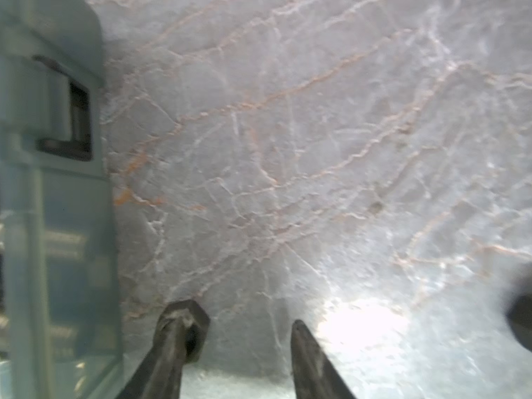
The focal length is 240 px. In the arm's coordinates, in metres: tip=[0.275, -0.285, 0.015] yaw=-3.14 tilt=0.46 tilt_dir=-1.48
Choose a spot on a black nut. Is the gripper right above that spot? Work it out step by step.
Black nut: pixel (186, 310)
Spot straight below the gripper: (237, 316)
Error right in the image ≈ -0.022 m
Error up in the image ≈ 0.005 m
Image right, in the arm's axes = (cos(yaw), sin(yaw)) = (cos(-3.14), sin(-3.14)) = (-1.000, -0.002)
Image up, in the arm's axes = (-sin(yaw), cos(yaw)) = (0.002, -1.000)
Move = error right * image right + error up * image up = -0.022 * (-1.000, -0.002) + 0.005 * (0.002, -1.000) = (0.022, -0.005) m
New position = tip + move = (0.275, -0.285) + (0.022, -0.005) = (0.297, -0.290) m
Distance to move = sqrt(0.022^2 + (-0.005)^2) = 0.023 m
Lined up (within 0.02 m)? 0.023 >= 0.02, so no
